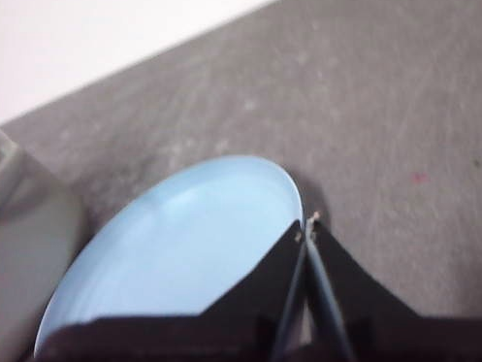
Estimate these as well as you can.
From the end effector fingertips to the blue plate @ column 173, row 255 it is 0.234 metres.
